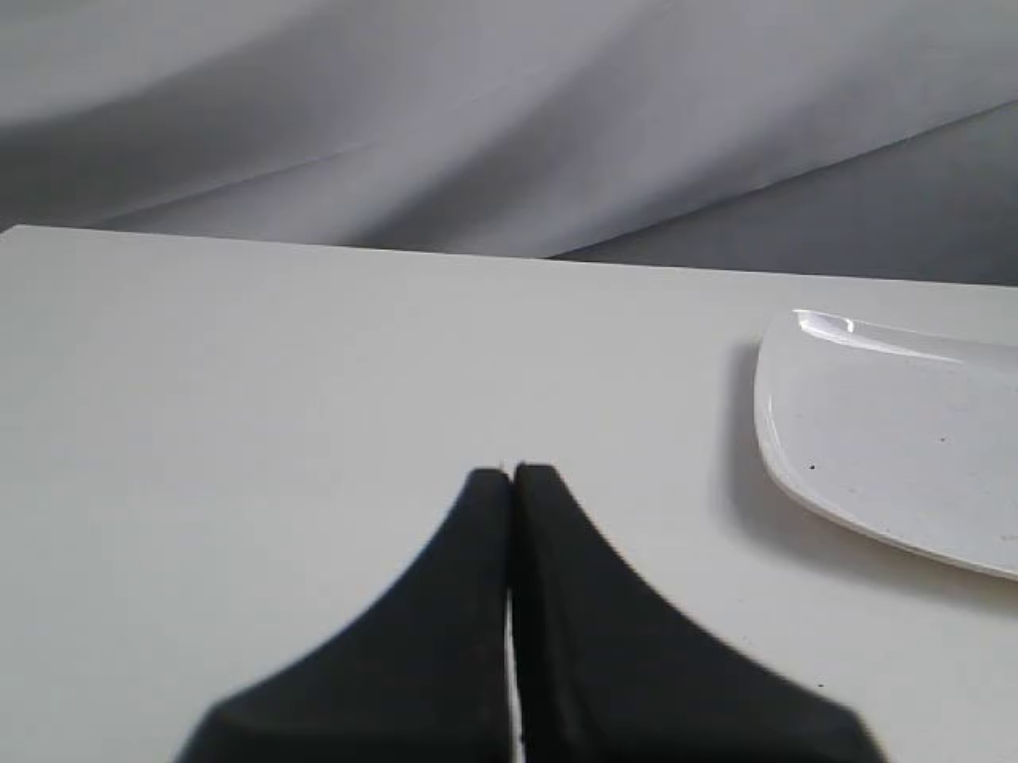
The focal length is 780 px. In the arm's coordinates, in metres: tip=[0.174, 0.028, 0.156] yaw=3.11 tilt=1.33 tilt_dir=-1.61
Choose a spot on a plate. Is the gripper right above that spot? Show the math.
Plate: at (899, 447)
Where the gripper would land: below the picture
Offset right in the picture ≈ 0.225 m
Offset up in the picture ≈ 0.253 m
Picture right, in the arm's axes = (cos(yaw), sin(yaw)) = (cos(3.11), sin(3.11)) = (-1.000, 0.032)
Picture up, in the arm's axes = (-sin(yaw), cos(yaw)) = (-0.032, -1.000)
Move = offset right * picture right + offset up * picture up = 0.225 * (-1.000, 0.032) + 0.253 * (-0.032, -1.000) = (-0.233, -0.246) m
Goal = tip + move = (0.174, 0.028) + (-0.233, -0.246) = (-0.059, -0.218) m
Distance to move = sqrt((-0.233)^2 + (-0.246)^2) = 0.339 m
Lined up (within 0.02 m)? 0.339 >= 0.02, so no
